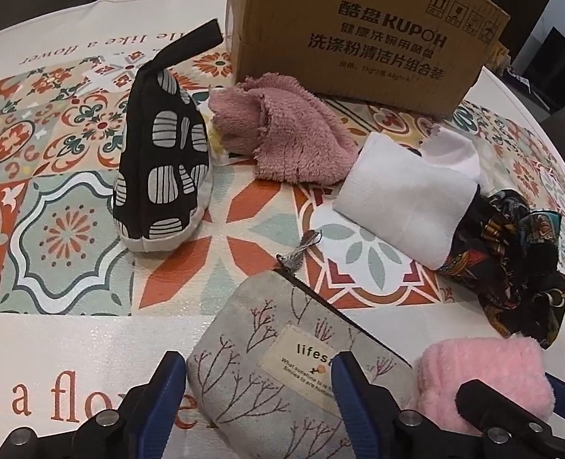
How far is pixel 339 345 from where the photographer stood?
0.137 m

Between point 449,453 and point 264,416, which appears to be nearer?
point 449,453

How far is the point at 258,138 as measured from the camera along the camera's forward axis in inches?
7.23

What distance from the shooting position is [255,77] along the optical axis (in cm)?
23.6

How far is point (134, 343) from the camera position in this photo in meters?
0.130

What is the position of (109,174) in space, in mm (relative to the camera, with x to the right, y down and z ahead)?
(-110, -39, 180)

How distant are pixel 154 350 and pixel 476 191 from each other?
224mm

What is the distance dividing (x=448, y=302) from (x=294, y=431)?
132mm

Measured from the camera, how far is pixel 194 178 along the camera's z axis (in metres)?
0.170

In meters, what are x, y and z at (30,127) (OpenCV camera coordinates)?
(-0.208, -0.098, 0.195)

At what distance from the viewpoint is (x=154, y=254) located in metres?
0.157

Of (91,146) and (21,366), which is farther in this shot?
(91,146)

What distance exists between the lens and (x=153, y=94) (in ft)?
0.379

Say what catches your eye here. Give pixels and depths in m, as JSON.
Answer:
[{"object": "cardboard box", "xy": [364, 26], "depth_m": 0.204}, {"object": "black-and-white pouch", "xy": [162, 175], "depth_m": 0.127}, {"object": "dusty-pink towel", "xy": [282, 134], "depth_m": 0.182}]

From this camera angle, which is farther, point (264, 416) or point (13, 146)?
point (13, 146)

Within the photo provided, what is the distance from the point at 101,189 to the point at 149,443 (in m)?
0.160

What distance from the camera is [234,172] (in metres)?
0.198

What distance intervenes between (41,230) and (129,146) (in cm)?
9.1
